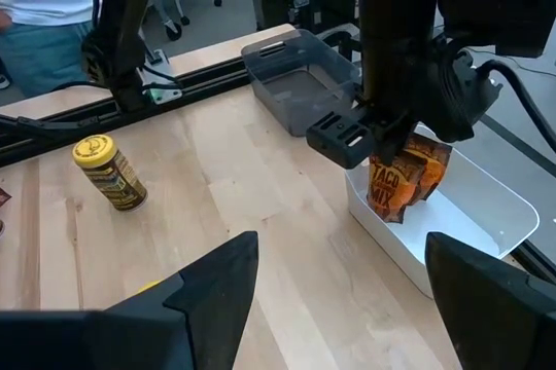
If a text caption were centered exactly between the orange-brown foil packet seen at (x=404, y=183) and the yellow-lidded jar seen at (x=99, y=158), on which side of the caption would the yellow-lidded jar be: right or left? left
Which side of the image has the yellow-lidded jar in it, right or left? left
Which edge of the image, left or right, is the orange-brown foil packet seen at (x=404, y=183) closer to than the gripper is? right
